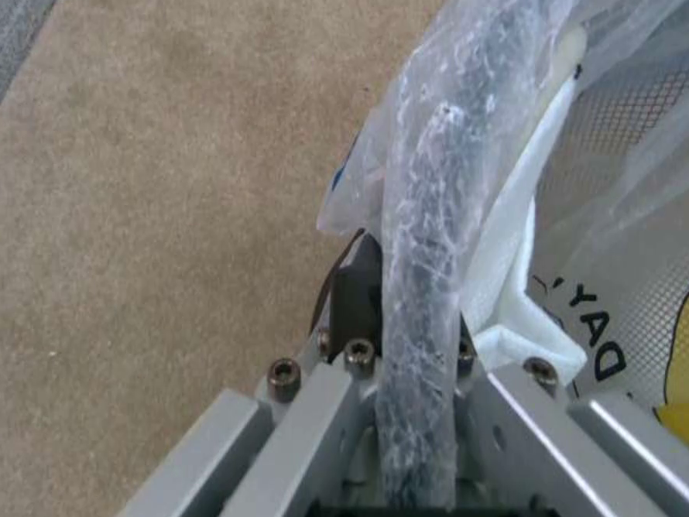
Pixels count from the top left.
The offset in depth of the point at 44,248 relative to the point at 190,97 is -7.4 centimetres.
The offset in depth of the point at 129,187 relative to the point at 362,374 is 30.9 centimetres.
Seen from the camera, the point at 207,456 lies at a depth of 7.3 centimetres.
